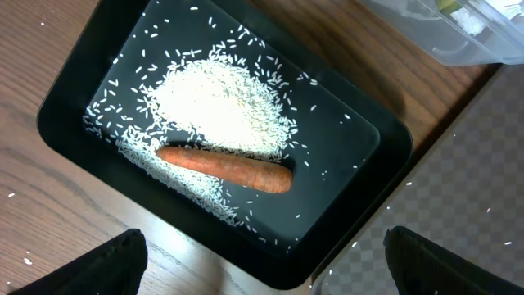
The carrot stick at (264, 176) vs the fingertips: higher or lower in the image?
higher
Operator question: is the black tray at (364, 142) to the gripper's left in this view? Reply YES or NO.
NO
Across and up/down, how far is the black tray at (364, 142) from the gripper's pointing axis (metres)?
right: 0.098 metres, down: 0.036 metres
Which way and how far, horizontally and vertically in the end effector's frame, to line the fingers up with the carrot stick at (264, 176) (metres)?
right: 0.001 metres, down: 0.057 metres
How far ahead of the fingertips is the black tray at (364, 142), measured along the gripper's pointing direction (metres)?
about 0.164 metres
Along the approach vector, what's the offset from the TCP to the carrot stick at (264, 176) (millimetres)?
about 134 millimetres
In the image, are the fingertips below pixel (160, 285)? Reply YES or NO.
NO
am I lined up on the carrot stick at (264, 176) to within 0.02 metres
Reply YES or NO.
NO
